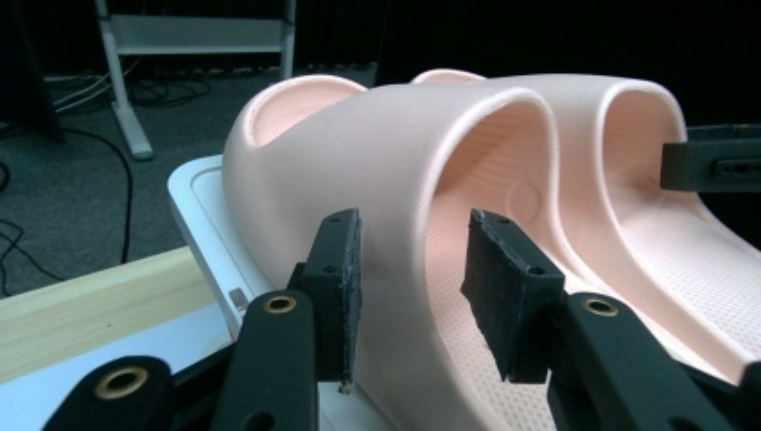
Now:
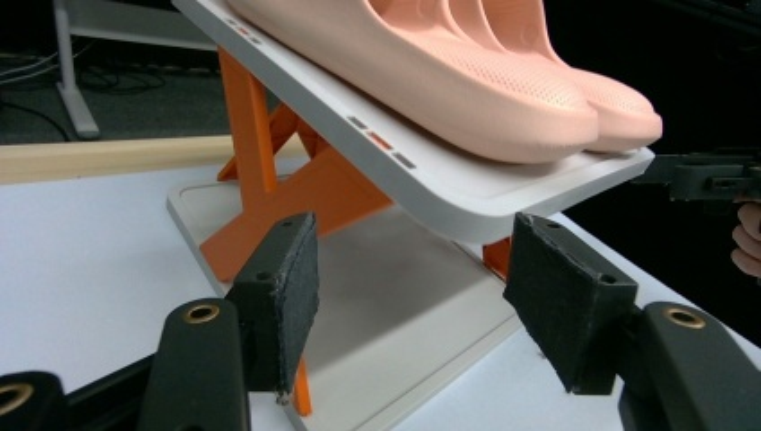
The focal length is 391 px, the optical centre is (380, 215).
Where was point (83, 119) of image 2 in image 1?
[138, 140]
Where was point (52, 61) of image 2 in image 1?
[107, 81]
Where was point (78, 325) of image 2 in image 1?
out of view
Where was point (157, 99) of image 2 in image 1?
[203, 108]
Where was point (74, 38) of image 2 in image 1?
[123, 57]
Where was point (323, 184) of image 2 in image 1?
out of view
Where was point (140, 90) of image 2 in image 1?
[188, 100]
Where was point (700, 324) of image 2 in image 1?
on the gripper
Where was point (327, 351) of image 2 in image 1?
out of view
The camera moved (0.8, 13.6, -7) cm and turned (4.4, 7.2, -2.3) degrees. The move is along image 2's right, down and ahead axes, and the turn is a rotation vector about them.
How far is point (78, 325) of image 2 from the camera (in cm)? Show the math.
In image 1: out of view, so can't triangulate
Estimated depth ≈ 22.4 cm
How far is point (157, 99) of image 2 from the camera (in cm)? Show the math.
In image 1: (203, 108)
Lens distortion: small
Corrected for the turn = (203, 108) rotated by (-4.4, -7.2, 2.3) degrees = (148, 125)
Shift in y = 125 − 99 = 26 px
Pixels from centre = 125 − 215 = -90 px
Depth = (focal length × move down − pixels from centre × move ahead) / shift = (391 × 13.6 − (-90) × (-7)) / 26 = (5317.6 − 630) / 26 = 4687.6 / 26 = 180.3 cm
